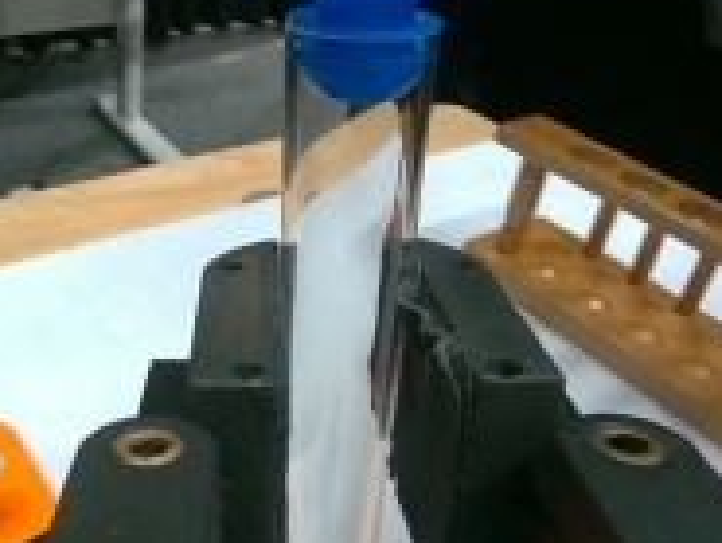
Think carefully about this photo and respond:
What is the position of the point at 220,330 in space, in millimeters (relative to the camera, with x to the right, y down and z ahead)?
(-14, 6, 84)

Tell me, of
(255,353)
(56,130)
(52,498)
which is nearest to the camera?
(255,353)

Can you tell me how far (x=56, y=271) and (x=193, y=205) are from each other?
133 mm

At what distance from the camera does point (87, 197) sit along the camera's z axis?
519mm

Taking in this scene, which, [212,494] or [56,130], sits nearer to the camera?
[212,494]

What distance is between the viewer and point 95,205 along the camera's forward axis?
51.5cm

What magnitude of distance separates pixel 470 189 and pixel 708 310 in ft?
0.534

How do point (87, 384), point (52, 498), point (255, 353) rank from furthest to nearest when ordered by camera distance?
point (87, 384)
point (52, 498)
point (255, 353)

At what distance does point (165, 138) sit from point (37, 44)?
0.599m

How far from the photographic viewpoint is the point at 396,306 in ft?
0.275

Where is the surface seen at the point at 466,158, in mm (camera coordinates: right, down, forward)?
(71, -79, 610)

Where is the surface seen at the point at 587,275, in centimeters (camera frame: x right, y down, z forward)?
(11.9, 0.2, 47.2)

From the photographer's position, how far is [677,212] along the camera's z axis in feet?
1.276

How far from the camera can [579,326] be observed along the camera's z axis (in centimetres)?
43.8

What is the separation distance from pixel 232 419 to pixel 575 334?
1.261 ft

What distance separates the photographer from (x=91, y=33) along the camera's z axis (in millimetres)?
2240

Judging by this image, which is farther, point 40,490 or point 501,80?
point 501,80

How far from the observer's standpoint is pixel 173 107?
6.916ft

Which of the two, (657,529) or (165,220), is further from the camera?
(165,220)

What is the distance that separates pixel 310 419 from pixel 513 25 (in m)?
1.315

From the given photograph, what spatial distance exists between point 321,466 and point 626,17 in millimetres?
1160

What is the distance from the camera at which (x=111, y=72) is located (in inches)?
86.83

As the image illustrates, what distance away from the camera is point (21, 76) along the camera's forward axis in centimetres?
209.0
